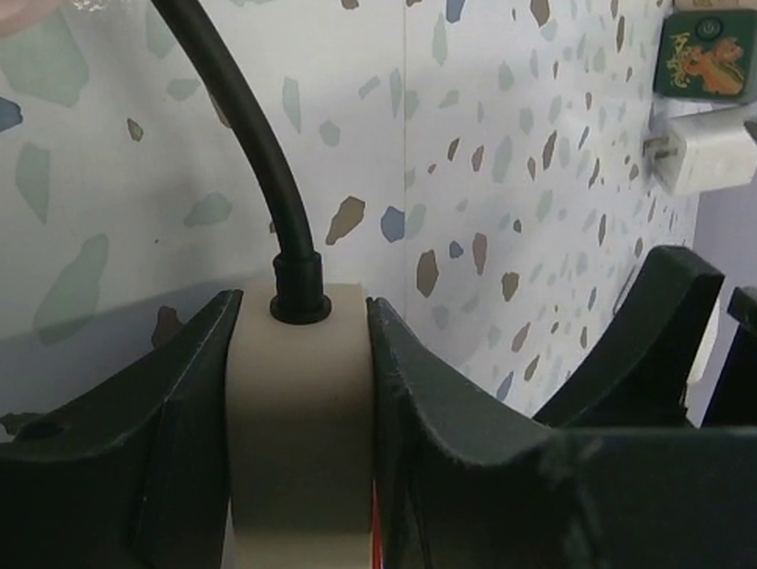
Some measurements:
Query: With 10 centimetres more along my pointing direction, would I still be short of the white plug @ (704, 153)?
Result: yes
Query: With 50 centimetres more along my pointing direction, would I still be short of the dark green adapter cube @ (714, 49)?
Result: no
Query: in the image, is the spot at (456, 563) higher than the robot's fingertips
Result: No.
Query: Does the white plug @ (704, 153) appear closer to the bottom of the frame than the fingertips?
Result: No.
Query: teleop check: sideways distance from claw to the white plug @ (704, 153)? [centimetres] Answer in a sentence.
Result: Measured left/right from the fingertips, the white plug @ (704, 153) sits 25.4 centimetres right.
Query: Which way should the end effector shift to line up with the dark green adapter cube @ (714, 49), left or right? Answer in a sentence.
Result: In the photo, the dark green adapter cube @ (714, 49) is found to the right of the gripper.
